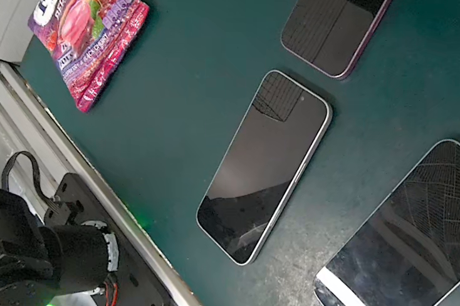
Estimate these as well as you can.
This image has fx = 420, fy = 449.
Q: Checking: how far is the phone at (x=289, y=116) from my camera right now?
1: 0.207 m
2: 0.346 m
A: 2
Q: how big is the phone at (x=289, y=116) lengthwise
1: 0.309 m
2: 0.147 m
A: 2
